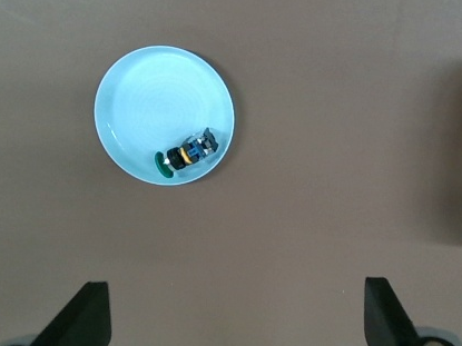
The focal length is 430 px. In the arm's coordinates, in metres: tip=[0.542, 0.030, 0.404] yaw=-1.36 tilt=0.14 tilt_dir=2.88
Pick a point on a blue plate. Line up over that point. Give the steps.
Blue plate: pixel (160, 95)
Where the gripper would land: (279, 106)
Error right in the picture ≈ -0.156 m
Error up in the picture ≈ 0.016 m
Picture right, in the arm's axes = (cos(yaw), sin(yaw)) = (cos(-1.36), sin(-1.36)) = (0.209, -0.978)
Picture up, in the arm's axes = (-sin(yaw), cos(yaw)) = (0.978, 0.209)
Move = error right × picture right + error up × picture up = -0.156 × (0.209, -0.978) + 0.016 × (0.978, 0.209) = (-0.017, 0.156) m
New position = tip + move = (0.542, 0.030) + (-0.017, 0.156) = (0.525, 0.186) m
Length of the move = √((-0.017)² + 0.156²) = 0.157 m
Lined up already (within 0.02 m)? 0.157 ≥ 0.02, so no
